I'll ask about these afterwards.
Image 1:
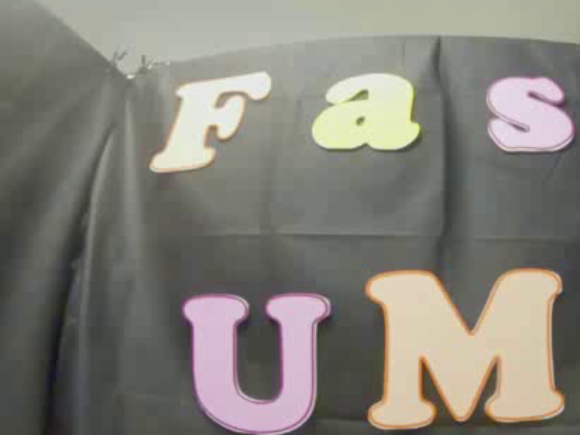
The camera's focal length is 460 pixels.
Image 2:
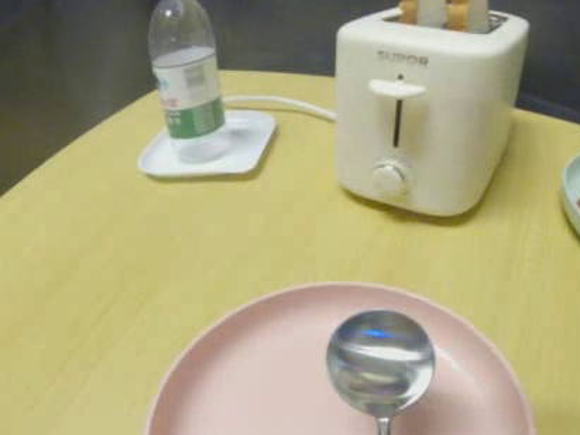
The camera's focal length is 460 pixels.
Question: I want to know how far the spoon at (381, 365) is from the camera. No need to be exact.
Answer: About 16 centimeters.

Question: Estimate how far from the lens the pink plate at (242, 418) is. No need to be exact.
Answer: About 24 centimeters.

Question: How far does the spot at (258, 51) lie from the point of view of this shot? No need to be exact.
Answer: About 83 centimeters.

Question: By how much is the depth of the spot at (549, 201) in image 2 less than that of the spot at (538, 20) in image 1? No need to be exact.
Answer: 189 centimeters.

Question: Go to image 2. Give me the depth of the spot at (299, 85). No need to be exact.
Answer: About 67 centimeters.

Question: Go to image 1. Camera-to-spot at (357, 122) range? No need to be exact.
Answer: About 105 centimeters.

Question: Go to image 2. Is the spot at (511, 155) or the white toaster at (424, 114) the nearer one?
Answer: The white toaster at (424, 114).

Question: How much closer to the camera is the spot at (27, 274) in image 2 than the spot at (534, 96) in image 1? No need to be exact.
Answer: 58 centimeters.

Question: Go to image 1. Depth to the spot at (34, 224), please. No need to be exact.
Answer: About 100 centimeters.

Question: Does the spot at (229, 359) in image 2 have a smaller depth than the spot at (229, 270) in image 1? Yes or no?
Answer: Yes.

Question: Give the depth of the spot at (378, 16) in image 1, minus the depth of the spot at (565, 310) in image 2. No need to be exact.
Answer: 212 centimeters.

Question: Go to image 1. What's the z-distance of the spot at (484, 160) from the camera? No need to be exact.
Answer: About 91 centimeters.

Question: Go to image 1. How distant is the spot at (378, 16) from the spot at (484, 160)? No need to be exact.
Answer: About 192 centimeters.

